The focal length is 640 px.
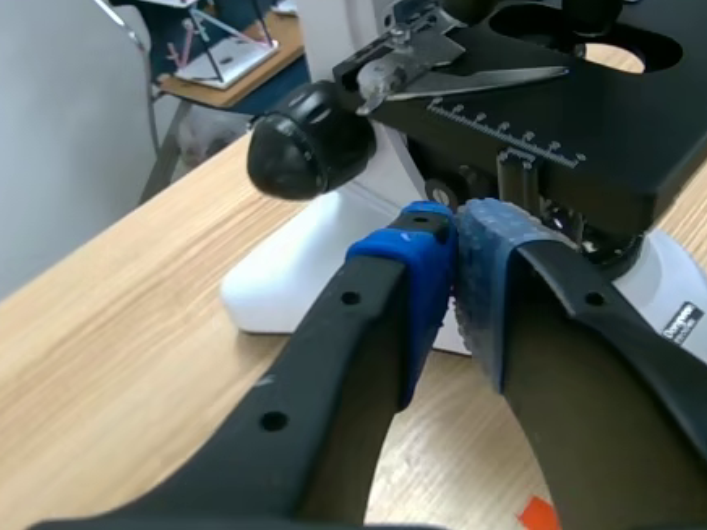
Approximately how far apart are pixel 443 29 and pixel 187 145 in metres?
1.537

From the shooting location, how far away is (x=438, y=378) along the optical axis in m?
0.361

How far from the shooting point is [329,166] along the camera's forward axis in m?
0.309

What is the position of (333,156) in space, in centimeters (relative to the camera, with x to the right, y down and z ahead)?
(-0.9, -5.3, 30.7)

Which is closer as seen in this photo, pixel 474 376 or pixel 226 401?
pixel 474 376

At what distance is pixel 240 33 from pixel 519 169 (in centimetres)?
125.1

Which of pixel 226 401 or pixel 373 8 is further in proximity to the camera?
pixel 226 401

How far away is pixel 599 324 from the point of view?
82mm

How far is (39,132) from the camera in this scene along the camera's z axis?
129.3cm

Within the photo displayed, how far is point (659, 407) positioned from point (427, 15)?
0.772ft

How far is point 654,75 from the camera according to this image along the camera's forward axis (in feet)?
0.682

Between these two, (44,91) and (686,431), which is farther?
(44,91)

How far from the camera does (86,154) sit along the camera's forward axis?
4.592 feet

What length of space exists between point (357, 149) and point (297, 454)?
261 mm

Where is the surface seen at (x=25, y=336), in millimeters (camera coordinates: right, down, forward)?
(-225, 49, 455)

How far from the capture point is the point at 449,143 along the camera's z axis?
22.2cm

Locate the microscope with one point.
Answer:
(574, 46)

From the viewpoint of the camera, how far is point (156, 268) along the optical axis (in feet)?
1.555
